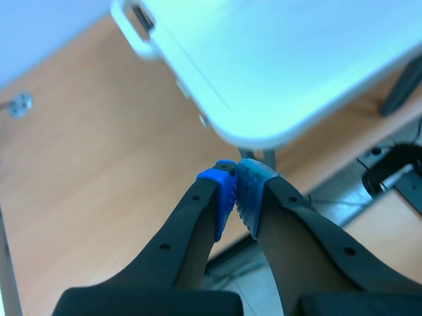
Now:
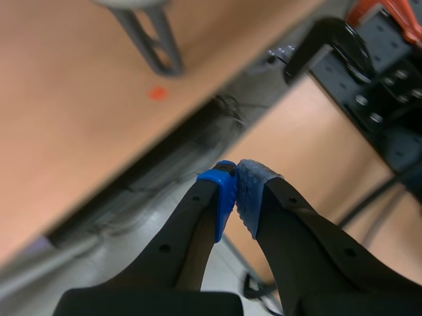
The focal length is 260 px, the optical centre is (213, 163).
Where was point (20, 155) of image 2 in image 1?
[137, 241]
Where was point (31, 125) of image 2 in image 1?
[150, 218]
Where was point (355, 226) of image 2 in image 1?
out of view
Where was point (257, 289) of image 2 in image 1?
out of view
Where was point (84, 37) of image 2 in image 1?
[199, 154]
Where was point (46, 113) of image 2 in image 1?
[163, 210]
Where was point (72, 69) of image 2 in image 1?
[188, 177]
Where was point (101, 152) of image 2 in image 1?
hidden
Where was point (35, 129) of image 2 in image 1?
[153, 221]
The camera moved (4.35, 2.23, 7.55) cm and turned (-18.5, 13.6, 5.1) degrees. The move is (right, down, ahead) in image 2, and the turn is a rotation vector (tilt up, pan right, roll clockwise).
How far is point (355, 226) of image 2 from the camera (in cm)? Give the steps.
Match in image 1: out of view, so can't triangulate
Estimated depth ≈ 35.8 cm
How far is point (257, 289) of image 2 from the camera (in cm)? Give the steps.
Match in image 1: out of view, so can't triangulate
Estimated depth ≈ 35.7 cm
